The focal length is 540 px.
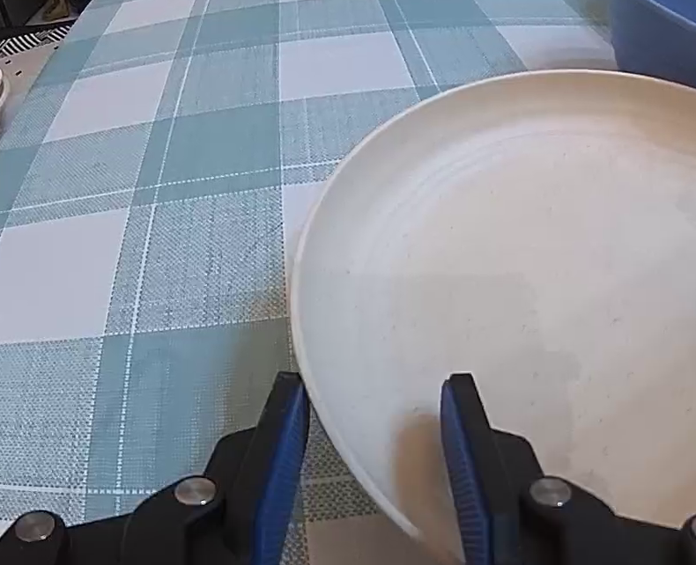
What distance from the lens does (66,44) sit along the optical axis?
48.6 centimetres

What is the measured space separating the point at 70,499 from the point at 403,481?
0.529ft

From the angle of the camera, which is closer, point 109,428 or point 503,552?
point 503,552

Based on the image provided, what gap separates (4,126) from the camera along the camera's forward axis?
0.585 meters

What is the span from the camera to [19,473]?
20.5 centimetres

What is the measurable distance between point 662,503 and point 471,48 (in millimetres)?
380

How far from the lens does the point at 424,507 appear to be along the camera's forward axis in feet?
0.378

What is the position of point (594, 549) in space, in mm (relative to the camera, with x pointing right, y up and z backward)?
(33, -37, -61)

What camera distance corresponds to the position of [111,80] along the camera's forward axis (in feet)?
1.362

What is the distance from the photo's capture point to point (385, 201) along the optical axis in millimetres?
187

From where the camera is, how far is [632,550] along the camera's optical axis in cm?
6.4

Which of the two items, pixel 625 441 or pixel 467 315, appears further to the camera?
pixel 467 315

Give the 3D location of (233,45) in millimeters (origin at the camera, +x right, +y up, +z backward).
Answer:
(-103, 206, -435)

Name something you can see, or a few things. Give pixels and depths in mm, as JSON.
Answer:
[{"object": "checked tablecloth", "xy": [230, 92], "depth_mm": 381}, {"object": "large cream plate", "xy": [602, 304], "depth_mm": 169}]

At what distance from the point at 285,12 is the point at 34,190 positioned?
291 millimetres

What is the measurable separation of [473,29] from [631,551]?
1.492 ft

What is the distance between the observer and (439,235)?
186 millimetres

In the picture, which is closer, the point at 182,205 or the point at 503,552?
the point at 503,552
